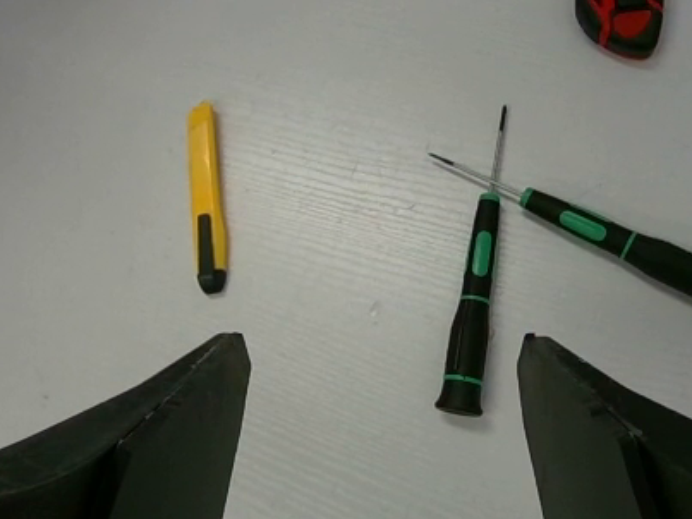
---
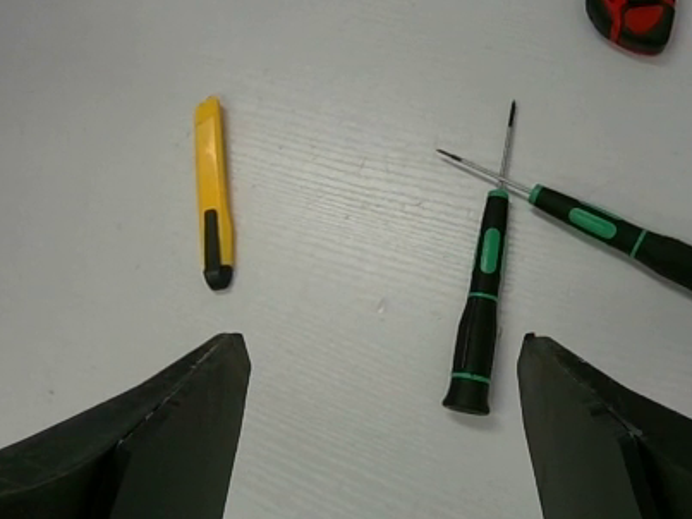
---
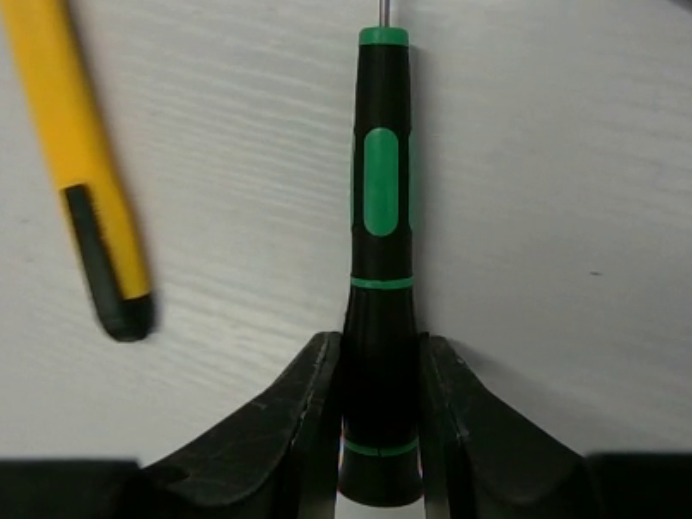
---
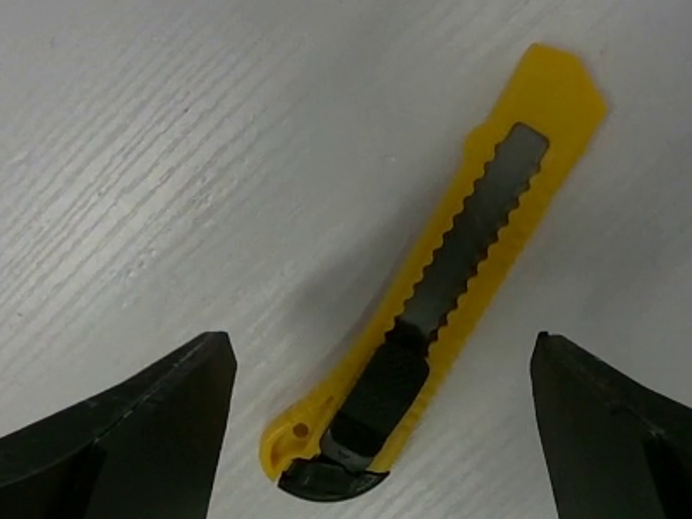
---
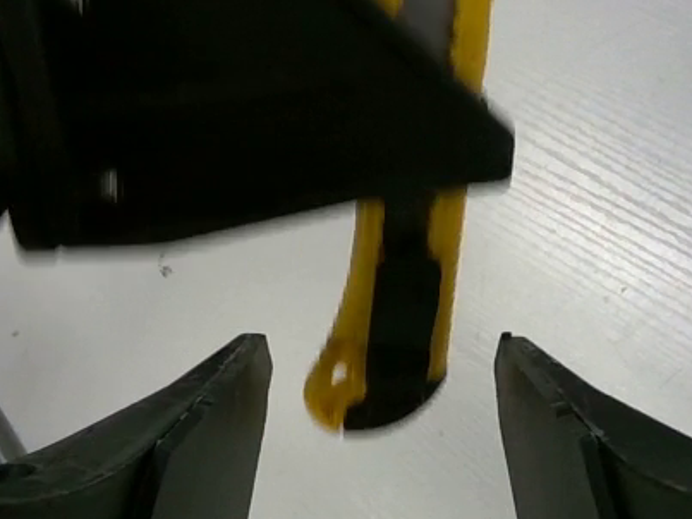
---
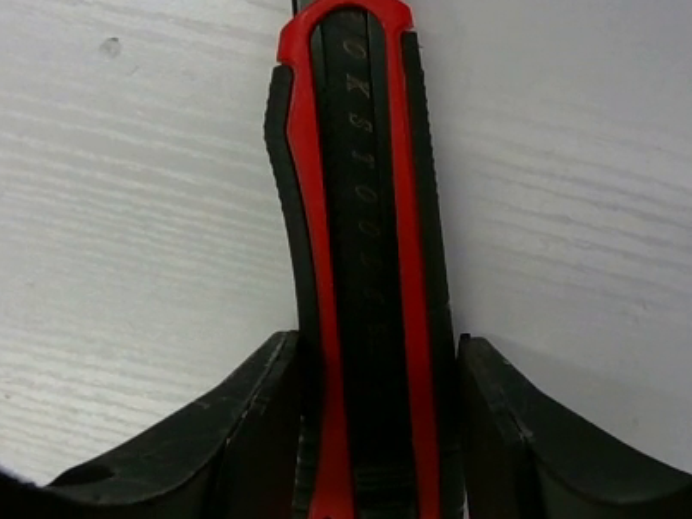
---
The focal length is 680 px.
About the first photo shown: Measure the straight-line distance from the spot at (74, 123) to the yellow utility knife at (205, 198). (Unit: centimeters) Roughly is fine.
10

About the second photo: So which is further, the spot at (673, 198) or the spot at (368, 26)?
spot at (368, 26)

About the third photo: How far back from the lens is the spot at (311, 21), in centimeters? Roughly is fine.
14

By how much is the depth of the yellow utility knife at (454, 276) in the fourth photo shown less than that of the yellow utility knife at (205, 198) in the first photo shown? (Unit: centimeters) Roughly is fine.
17

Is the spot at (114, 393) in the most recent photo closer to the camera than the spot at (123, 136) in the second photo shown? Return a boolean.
True

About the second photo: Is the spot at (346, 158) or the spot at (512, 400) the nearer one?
spot at (512, 400)

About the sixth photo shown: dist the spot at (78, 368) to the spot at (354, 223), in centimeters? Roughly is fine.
8

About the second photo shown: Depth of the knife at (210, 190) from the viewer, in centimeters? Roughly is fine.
33

